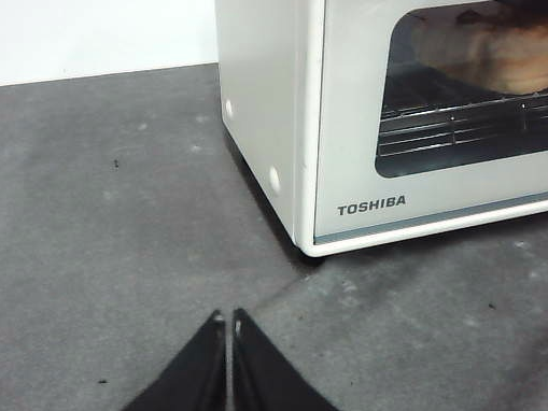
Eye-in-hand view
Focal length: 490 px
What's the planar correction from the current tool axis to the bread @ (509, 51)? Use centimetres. Shift 16.2 cm to the right and 5.7 cm up.
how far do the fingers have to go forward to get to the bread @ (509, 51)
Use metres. 0.183 m forward.
